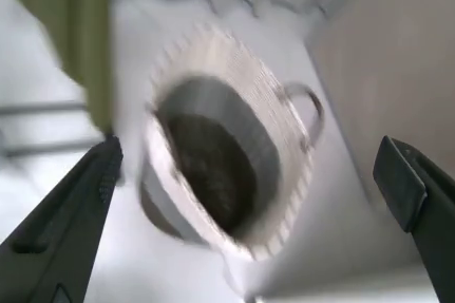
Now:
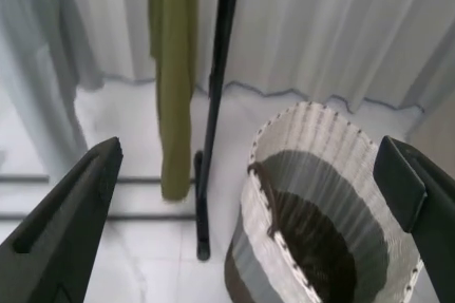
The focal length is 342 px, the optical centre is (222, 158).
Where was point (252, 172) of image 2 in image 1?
[155, 118]
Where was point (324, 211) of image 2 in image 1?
[229, 129]
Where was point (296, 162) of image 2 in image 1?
[200, 85]
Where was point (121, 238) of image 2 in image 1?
[27, 174]
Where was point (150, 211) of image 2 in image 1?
[54, 143]
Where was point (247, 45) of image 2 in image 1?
out of view
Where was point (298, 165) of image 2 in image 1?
[202, 88]
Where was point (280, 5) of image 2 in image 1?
out of view
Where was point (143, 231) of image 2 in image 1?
[49, 164]
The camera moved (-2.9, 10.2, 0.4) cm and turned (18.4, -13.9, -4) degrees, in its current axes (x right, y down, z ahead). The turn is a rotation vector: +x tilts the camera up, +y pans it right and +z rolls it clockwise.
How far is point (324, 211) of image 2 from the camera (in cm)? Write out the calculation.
Same point in image 1: (229, 129)
Lens distortion: small
Without the rotation = (229, 129) rotated by (-18.4, 13.9, 4) degrees = (314, 246)
Shift in y = 246 - 211 = 35 px
Pixels from centre = 246 - 158 = 88 px
Depth = (focal length * move down - pixels from centre * move ahead) / shift = (342 * 10.2 - 88 * 0.4) / 35 = (3488.4 - 35.2) / 35 = 3453.2 / 35 = 98.7 cm
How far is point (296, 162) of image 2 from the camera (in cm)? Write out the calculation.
Same point in image 1: (200, 85)
Lens distortion: small
Without the rotation = (200, 85) rotated by (-18.4, 13.9, 4) degrees = (285, 198)
Shift in y = 198 - 162 = 36 px
Pixels from centre = 198 - 158 = 40 px
Depth = (focal length * move down - pixels from centre * move ahead) / shift = (342 * 10.2 - 40 * 0.4) / 36 = (3488.4 - 16) / 36 = 3472.4 / 36 = 96.5 cm
